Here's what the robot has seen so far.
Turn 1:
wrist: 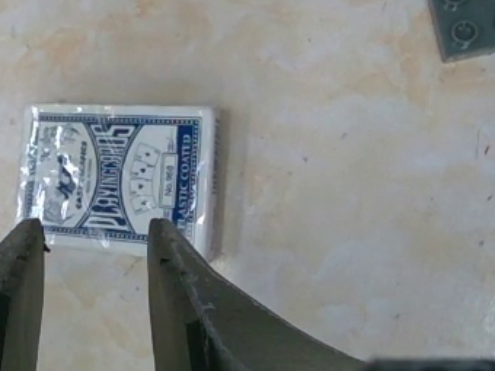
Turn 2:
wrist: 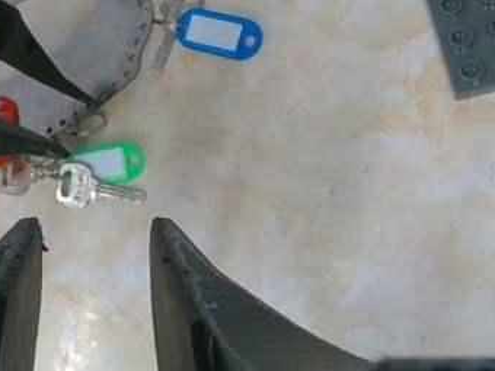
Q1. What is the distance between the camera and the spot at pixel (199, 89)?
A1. 33.5 centimeters

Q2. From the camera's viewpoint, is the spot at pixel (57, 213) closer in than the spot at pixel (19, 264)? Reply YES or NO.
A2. NO

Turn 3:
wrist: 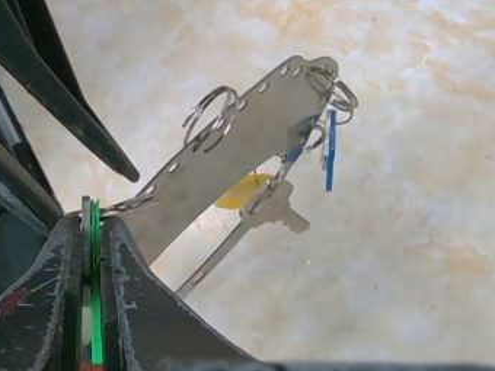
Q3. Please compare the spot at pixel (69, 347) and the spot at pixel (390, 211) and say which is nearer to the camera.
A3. the spot at pixel (69, 347)

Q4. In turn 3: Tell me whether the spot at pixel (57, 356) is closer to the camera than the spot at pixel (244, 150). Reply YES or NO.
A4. YES

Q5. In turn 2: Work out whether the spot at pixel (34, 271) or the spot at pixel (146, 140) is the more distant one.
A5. the spot at pixel (146, 140)

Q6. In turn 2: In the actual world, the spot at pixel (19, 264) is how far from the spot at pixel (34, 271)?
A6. 1.4 centimeters

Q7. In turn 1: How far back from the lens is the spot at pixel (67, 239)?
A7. 27.2 centimeters

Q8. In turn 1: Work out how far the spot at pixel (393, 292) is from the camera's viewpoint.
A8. 27.2 centimeters

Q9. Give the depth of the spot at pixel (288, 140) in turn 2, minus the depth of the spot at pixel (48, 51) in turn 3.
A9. 14.9 centimeters

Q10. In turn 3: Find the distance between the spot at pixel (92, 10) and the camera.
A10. 49.8 centimeters

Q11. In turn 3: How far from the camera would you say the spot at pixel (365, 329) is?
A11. 35.4 centimeters

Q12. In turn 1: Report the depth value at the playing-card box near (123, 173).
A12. 26.9 centimeters

